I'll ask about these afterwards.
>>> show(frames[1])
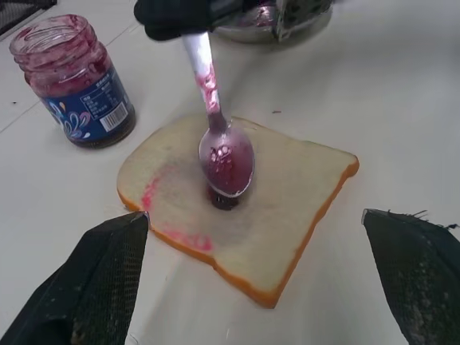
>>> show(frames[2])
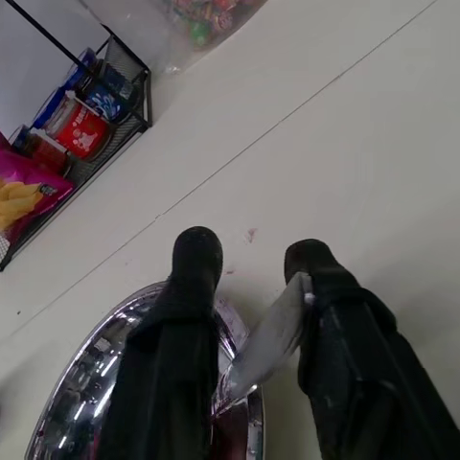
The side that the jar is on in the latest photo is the left.
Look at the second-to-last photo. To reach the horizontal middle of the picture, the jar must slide right.
